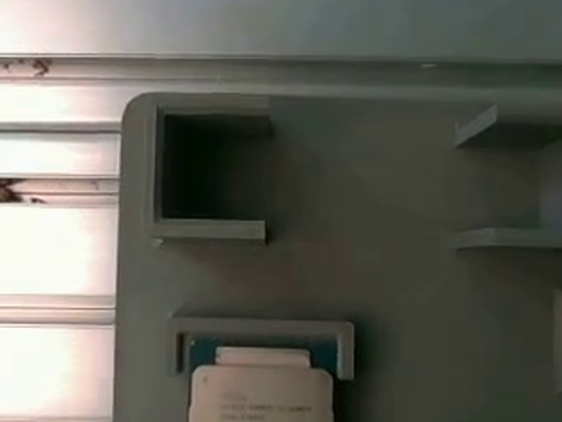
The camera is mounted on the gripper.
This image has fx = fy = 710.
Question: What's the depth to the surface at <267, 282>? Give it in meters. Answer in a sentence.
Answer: Seen from the camera, the surface at <267, 282> lies at a depth of 0.224 m.

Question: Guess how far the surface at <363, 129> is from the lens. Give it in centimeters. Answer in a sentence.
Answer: Seen from the camera, the surface at <363, 129> lies at a depth of 22.8 cm.

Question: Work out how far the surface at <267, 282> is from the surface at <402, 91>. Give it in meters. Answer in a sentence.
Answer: A straight line from the surface at <267, 282> to the surface at <402, 91> would be 0.077 m long.

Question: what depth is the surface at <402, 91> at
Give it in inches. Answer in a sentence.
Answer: Seen from the camera, the surface at <402, 91> lies at a depth of 9.3 in.

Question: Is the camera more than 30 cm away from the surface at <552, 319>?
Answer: No.

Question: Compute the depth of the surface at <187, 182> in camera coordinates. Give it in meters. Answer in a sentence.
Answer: The surface at <187, 182> has a depth from the camera of 0.222 m.

